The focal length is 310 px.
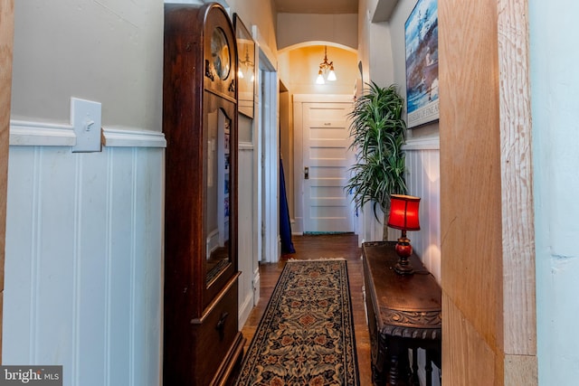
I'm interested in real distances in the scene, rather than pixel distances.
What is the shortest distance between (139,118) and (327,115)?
481cm

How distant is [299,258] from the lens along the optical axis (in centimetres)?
416

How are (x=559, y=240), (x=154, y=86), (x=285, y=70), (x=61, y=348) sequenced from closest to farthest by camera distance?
(x=559, y=240)
(x=61, y=348)
(x=154, y=86)
(x=285, y=70)

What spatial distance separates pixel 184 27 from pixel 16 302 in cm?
110

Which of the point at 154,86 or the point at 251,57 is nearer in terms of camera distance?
the point at 154,86

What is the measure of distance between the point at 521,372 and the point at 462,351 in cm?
16

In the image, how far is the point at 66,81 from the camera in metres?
0.76

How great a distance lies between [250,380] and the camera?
5.65 ft

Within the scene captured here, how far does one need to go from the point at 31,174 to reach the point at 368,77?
269 cm

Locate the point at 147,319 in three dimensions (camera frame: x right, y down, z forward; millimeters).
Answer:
(-520, 462, 1139)

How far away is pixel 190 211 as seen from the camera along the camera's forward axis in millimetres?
1288

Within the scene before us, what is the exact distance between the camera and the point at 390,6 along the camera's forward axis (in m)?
2.32

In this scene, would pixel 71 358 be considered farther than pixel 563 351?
Yes

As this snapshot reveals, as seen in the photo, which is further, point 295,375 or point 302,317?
point 302,317

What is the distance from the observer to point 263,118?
12.7ft

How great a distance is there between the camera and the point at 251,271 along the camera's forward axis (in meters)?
2.69

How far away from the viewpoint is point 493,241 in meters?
0.46

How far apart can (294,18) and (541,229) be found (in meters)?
4.64

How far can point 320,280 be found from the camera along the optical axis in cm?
327

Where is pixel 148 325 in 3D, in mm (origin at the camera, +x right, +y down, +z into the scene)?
(-520, 492, 1153)

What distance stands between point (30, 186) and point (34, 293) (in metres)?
0.23

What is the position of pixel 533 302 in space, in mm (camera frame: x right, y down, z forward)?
(328, 147, 419)

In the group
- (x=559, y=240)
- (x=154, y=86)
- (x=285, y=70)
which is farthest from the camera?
(x=285, y=70)
